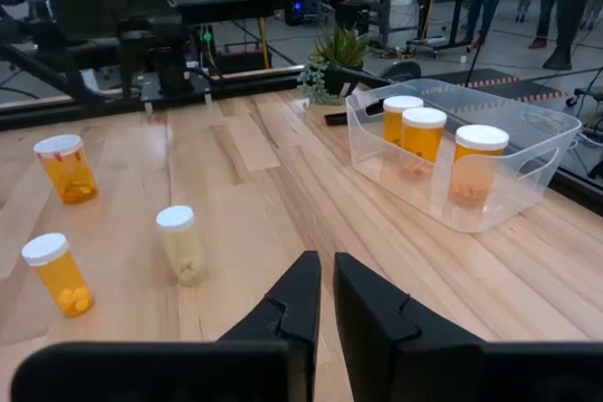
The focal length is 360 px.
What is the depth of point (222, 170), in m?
0.463
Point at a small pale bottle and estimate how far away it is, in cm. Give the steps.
Pixel: (175, 218)
Edges: (165, 250), (199, 242)
Apparent size = sqrt((199 - 165)**2 + (250 - 242)**2) = 35 px
Real size ~ 2.6 cm
Depth = focal length * real size / apparent size = 360 * 2.6 / 35 = 26.7 cm
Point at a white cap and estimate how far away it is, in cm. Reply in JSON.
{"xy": [48, 246], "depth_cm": 24.6}
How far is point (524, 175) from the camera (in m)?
0.329
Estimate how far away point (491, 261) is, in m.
0.303
